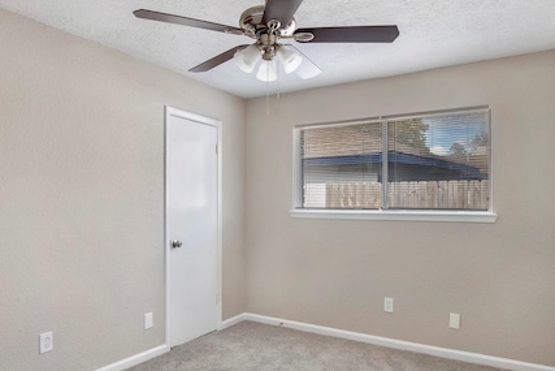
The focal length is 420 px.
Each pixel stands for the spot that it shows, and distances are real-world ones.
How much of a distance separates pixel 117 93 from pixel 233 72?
3.21ft

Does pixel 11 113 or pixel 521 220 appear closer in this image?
pixel 11 113

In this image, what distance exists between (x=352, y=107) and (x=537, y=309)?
2.18m

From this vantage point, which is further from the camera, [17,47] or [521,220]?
[521,220]

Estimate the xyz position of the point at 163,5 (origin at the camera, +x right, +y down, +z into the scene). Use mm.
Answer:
(-643, -1010, 2334)

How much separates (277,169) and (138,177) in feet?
4.88

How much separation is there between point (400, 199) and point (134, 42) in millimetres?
2514

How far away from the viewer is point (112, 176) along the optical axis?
3.11m

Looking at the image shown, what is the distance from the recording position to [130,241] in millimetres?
3238

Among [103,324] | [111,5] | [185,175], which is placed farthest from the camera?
[185,175]

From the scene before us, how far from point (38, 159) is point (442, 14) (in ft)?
8.65

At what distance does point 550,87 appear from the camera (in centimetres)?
300

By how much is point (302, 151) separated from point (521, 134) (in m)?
1.95

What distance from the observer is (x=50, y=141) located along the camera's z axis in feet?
8.85

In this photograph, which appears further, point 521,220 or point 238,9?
point 521,220

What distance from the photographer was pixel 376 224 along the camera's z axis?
146 inches

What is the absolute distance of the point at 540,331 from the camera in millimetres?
3022

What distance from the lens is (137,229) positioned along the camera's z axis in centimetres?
329

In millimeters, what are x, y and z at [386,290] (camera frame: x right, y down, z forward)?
(956, 920, 3639)

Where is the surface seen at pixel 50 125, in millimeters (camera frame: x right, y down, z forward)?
(-1479, -390, 2698)

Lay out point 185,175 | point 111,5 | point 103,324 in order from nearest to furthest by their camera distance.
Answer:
point 111,5 → point 103,324 → point 185,175

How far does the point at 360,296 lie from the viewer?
3.77m

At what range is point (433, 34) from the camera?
2742 mm
